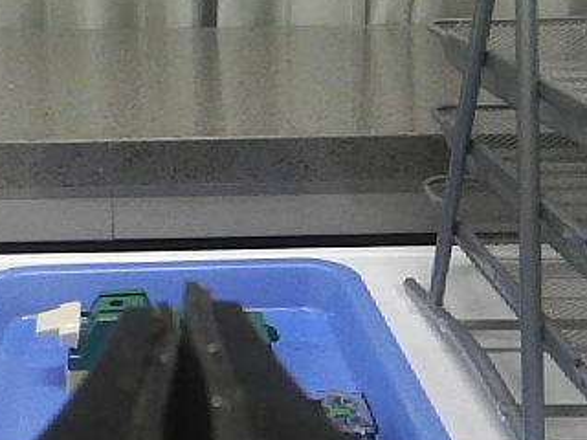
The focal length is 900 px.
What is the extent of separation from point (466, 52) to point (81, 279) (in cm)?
29.2

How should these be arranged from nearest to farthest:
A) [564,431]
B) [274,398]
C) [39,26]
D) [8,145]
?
[274,398] < [564,431] < [8,145] < [39,26]

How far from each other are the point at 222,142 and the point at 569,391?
1.030ft

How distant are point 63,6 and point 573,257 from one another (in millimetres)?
980

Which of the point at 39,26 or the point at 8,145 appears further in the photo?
the point at 39,26

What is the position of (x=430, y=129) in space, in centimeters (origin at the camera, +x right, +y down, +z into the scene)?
(10.9, -7.4, 74.2)

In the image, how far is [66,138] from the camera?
0.701 meters

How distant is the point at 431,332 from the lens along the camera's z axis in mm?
621

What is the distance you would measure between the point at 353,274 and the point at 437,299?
0.057m

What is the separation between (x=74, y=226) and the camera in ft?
2.384

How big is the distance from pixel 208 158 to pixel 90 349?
239 millimetres

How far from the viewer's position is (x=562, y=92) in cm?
42.6

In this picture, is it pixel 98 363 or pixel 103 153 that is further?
pixel 103 153

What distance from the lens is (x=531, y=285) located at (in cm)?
45.8

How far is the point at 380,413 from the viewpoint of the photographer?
502 mm

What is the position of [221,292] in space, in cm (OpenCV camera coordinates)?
(-5.1, 5.0, 63.0)

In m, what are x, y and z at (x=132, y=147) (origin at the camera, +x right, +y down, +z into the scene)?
(-0.126, -0.057, 0.700)

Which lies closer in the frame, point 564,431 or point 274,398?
point 274,398

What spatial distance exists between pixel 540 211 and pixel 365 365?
14.5 centimetres

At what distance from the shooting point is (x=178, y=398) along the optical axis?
0.362ft

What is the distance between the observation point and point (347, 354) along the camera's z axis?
57.2 cm

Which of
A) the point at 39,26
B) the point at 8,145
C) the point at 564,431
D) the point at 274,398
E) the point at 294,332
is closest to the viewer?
the point at 274,398

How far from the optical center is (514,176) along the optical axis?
19.48 inches
